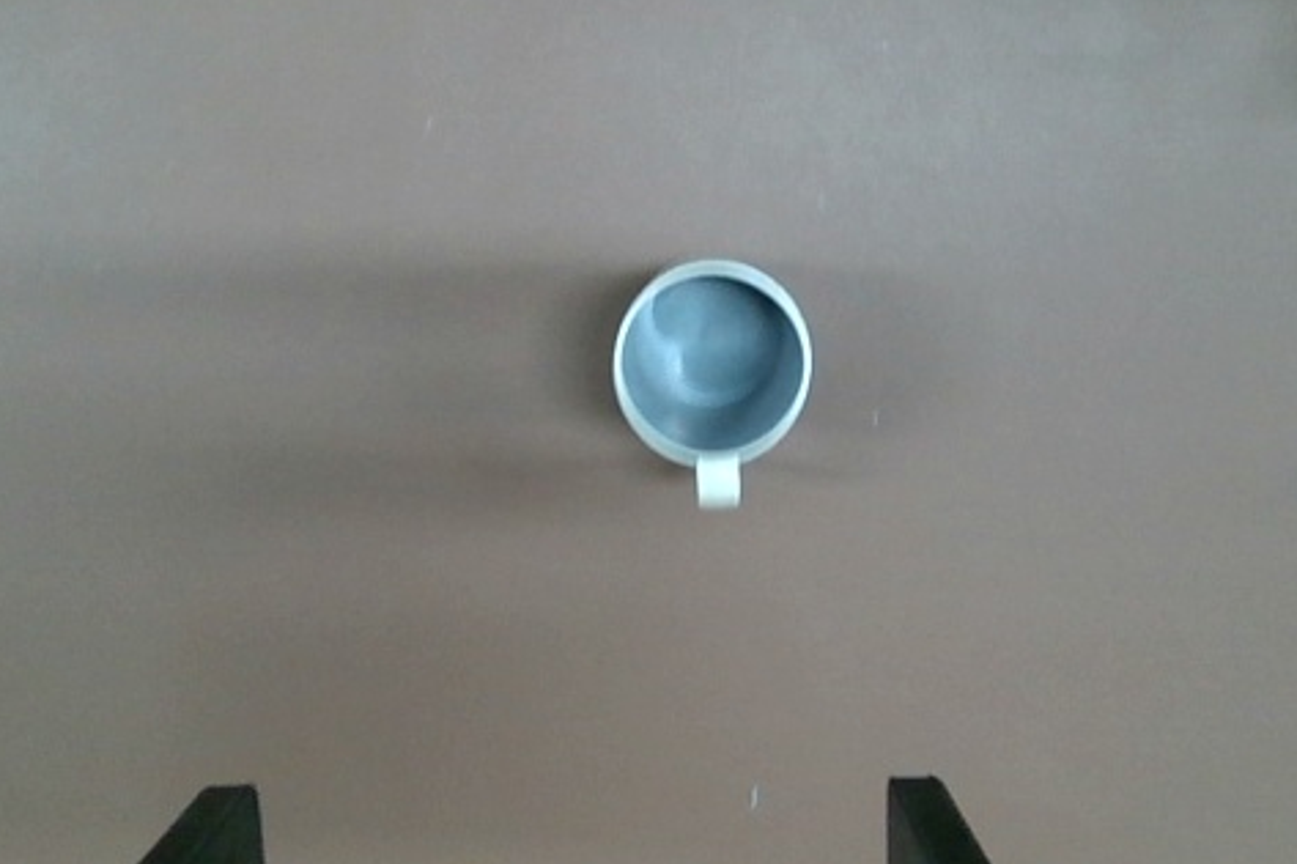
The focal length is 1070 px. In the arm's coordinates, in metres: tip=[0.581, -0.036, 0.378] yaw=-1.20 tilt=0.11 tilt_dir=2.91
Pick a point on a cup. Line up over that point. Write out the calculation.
Cup: pixel (711, 363)
Going straight down, the gripper lands at: (662, 386)
Gap right in the picture ≈ 0.024 m
Gap up in the picture ≈ 0.009 m
Picture right, in the arm's axes = (cos(yaw), sin(yaw)) = (cos(-1.20), sin(-1.20)) = (0.362, -0.932)
Picture up, in the arm's axes = (-sin(yaw), cos(yaw)) = (0.932, 0.362)
Move = gap right × picture right + gap up × picture up = 0.024 × (0.362, -0.932) + 0.009 × (0.932, 0.362) = (0.017, -0.019) m
Target = tip + move = (0.581, -0.036) + (0.017, -0.019) = (0.598, -0.055) m
Distance to move = √(0.017² + (-0.019)²) = 0.025 m
Lined up before the move (within 0.02 m)? 0.025 ≥ 0.02, so no
